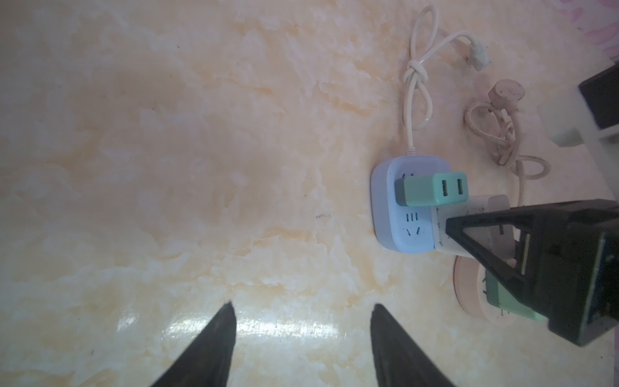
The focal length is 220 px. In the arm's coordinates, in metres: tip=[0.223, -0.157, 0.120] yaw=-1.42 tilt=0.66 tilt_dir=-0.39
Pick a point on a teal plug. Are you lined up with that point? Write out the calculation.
Teal plug: at (432, 189)
Spot straight below the gripper: (257, 261)
Offset right in the image ~ 0.138 m
Offset up in the image ~ 0.061 m
Image right, in the arm's axes = (cos(yaw), sin(yaw)) = (cos(-1.42), sin(-1.42)) = (0.150, -0.989)
Image up, in the arm's axes = (-sin(yaw), cos(yaw)) = (0.989, 0.150)
Move = offset right * image right + offset up * image up = 0.138 * (0.150, -0.989) + 0.061 * (0.989, 0.150) = (0.081, -0.127) m
Goal = tip + move = (0.223, -0.157) + (0.081, -0.127) = (0.304, -0.284) m
Distance to move = sqrt(0.081**2 + (-0.127)**2) = 0.151 m
Lined up (within 0.02 m)? 0.151 >= 0.02, so no
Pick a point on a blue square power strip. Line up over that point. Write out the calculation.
Blue square power strip: at (386, 207)
Spot straight below the gripper: (257, 261)
Offset right in the image ~ 0.127 m
Offset up in the image ~ 0.048 m
Image right, in the arm's axes = (cos(yaw), sin(yaw)) = (cos(-1.42), sin(-1.42)) = (0.150, -0.989)
Image up, in the arm's axes = (-sin(yaw), cos(yaw)) = (0.989, 0.150)
Move = offset right * image right + offset up * image up = 0.127 * (0.150, -0.989) + 0.048 * (0.989, 0.150) = (0.067, -0.118) m
Goal = tip + move = (0.223, -0.157) + (0.067, -0.118) = (0.290, -0.275) m
Distance to move = sqrt(0.067**2 + (-0.118)**2) = 0.136 m
Lined up to begin with (within 0.02 m)? 0.136 >= 0.02, so no
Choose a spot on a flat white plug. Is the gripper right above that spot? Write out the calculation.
Flat white plug: at (492, 202)
Spot straight below the gripper: (257, 261)
Offset right in the image ~ 0.194 m
Offset up in the image ~ 0.050 m
Image right, in the arm's axes = (cos(yaw), sin(yaw)) = (cos(-1.42), sin(-1.42)) = (0.150, -0.989)
Image up, in the arm's axes = (-sin(yaw), cos(yaw)) = (0.989, 0.150)
Move = offset right * image right + offset up * image up = 0.194 * (0.150, -0.989) + 0.050 * (0.989, 0.150) = (0.079, -0.184) m
Goal = tip + move = (0.223, -0.157) + (0.079, -0.184) = (0.302, -0.341) m
Distance to move = sqrt(0.079**2 + (-0.184)**2) = 0.200 m
Lined up (within 0.02 m)? 0.200 >= 0.02, so no
